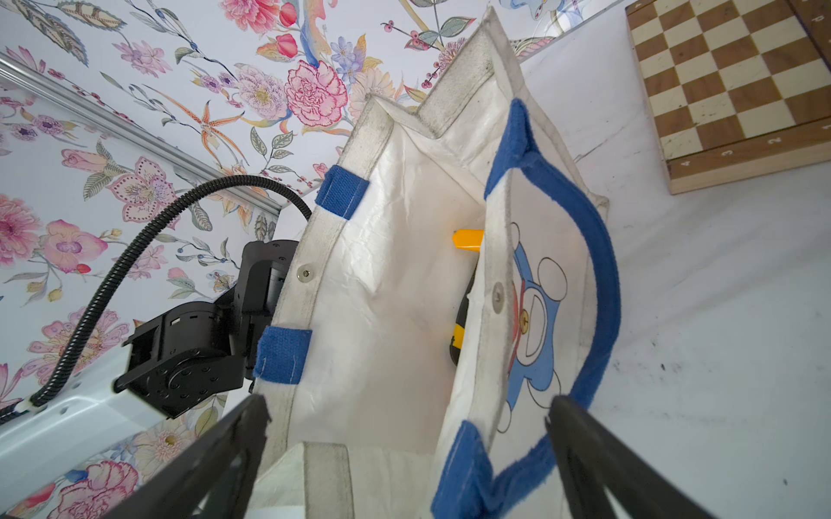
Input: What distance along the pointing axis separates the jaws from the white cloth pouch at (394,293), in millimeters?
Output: 197 millimeters
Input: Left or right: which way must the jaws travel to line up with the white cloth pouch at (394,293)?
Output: left
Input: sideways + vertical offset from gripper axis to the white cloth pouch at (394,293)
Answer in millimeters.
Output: left 14 millimeters, down 91 millimeters
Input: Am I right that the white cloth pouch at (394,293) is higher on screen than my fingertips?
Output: yes
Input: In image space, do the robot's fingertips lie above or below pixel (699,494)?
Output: above
